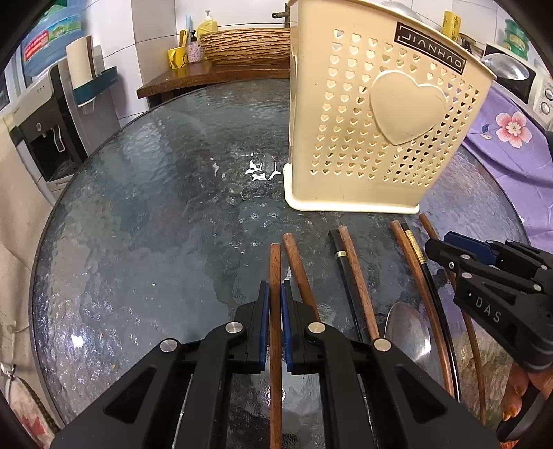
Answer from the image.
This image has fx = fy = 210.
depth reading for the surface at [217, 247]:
15.1 cm
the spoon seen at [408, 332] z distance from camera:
11.2 cm
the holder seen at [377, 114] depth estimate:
9.8 cm
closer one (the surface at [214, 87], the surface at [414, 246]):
The surface at [414, 246]
